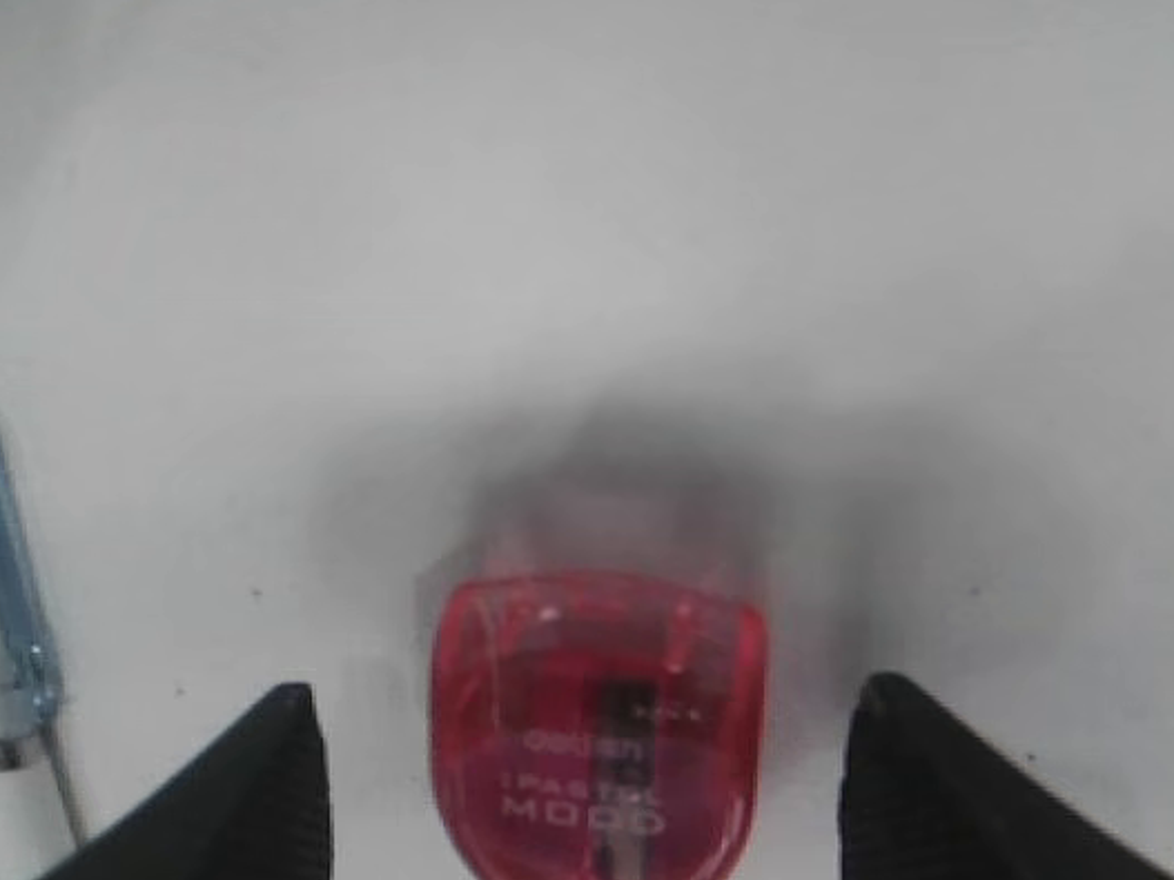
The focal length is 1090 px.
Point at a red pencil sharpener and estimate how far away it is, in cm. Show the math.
Position in the image: (595, 696)
Edges: (433, 755), (756, 755)
Apparent span = 756 - 433 = 323 px
True span ≈ 3.6 cm
Depth = focal length × true span / apparent span = 1090 × 3.6 / 323 = 12.1 cm
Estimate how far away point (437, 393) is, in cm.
12.8
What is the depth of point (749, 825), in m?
0.120
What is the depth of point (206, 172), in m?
0.124
